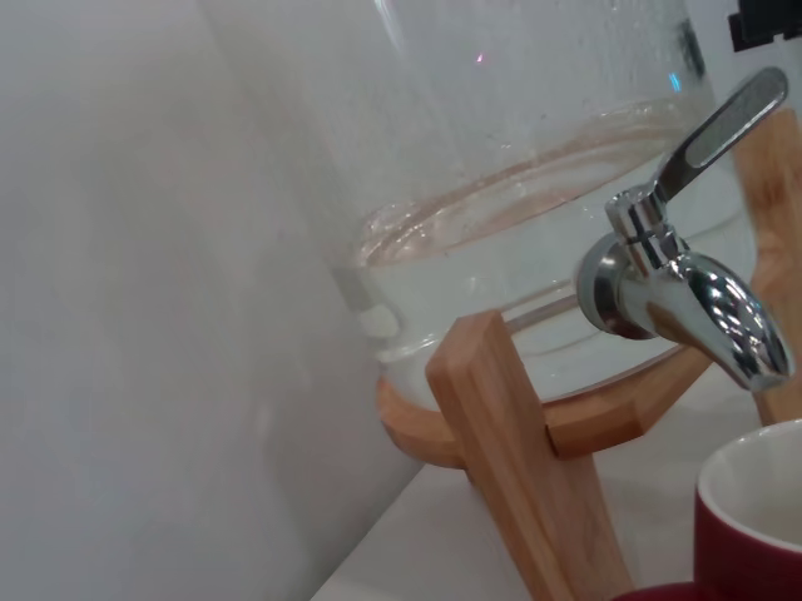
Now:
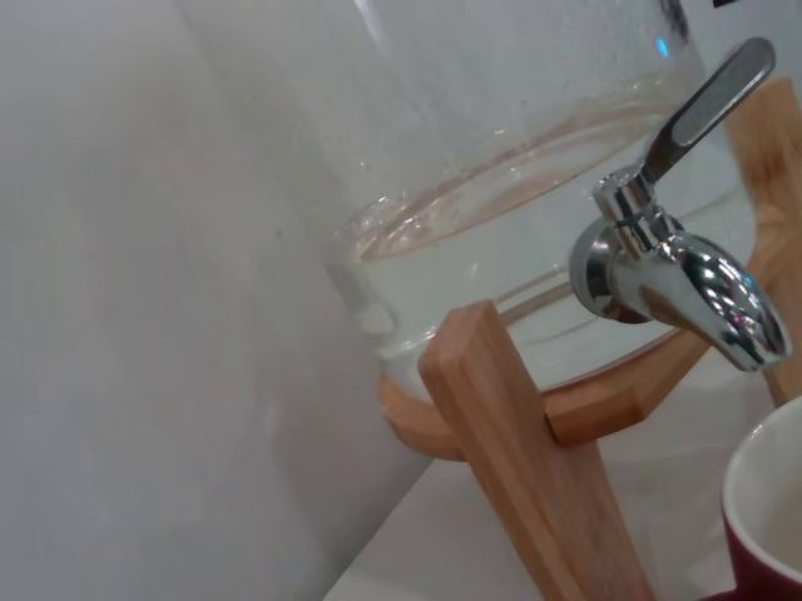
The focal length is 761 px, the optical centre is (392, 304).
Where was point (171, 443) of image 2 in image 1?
[163, 441]
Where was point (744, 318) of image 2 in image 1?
[750, 338]
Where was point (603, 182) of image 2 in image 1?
[616, 198]
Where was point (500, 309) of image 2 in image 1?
[505, 319]
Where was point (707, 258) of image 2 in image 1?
[714, 277]
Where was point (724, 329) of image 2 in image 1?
[729, 348]
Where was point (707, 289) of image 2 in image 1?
[714, 308]
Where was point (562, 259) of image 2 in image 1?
[567, 273]
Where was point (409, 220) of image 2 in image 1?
[414, 228]
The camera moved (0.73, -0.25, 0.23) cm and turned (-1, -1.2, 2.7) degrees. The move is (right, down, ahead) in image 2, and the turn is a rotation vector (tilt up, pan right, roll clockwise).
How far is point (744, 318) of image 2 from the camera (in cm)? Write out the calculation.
In image 1: (750, 338)
Lens distortion: small
With the camera's turn undone = (750, 338) rotated by (1, 1.2, -2.7) degrees = (770, 308)
Parallax in x = 770 - 744 = 26 px
Pixels from centre = 770 - 392 = 378 px
Depth = (focal length * move right - pixels from centre * move ahead) / parallax = (761 * 0.73 - 378 * 0.23) / 26 = (555.53 - 86.94) / 26 = 468.59 / 26 = 18.0 cm
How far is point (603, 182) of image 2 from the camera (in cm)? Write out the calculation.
In image 1: (616, 198)
Lens distortion: small
With the camera's turn undone = (616, 198) rotated by (1, 1.2, -2.7) degrees = (628, 173)
Parallax in x = 628 - 603 = 25 px
Pixels from centre = 628 - 392 = 236 px
Depth = (focal length * move right - pixels from centre * move ahead) / parallax = (761 * 0.73 - 236 * 0.23) / 25 = (555.53 - 54.28) / 25 = 501.25 / 25 = 20.1 cm
